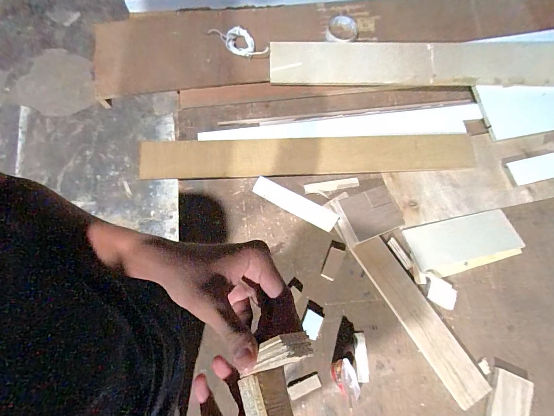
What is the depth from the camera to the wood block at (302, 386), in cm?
58.5
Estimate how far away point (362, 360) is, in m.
0.600
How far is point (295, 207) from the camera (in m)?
0.684
